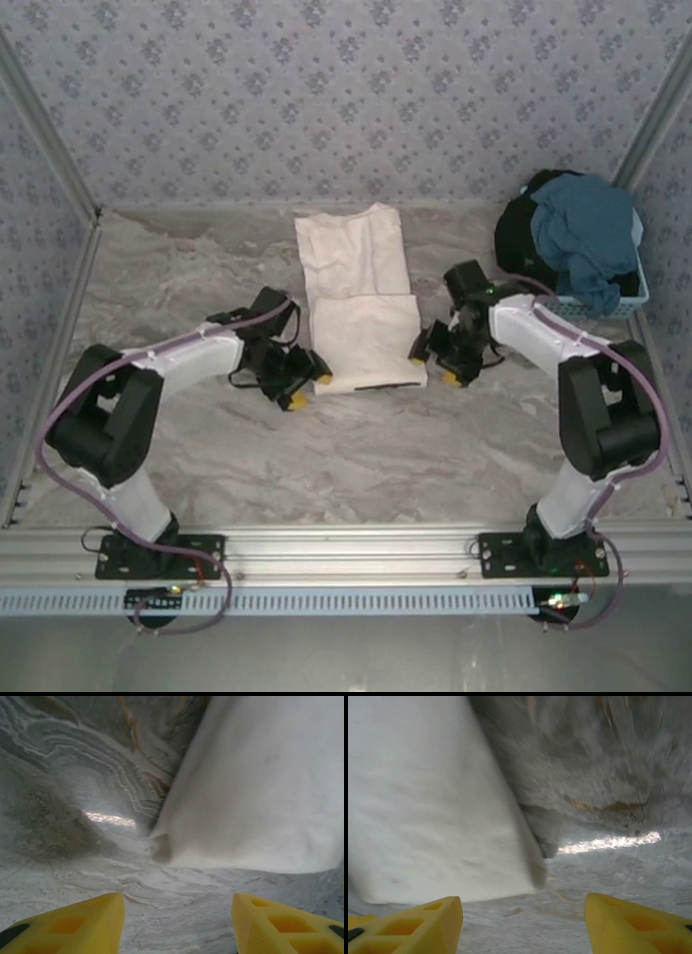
jaw tip to the cream-white t-shirt at pixel x=258, y=793 distance - 6.3 cm.
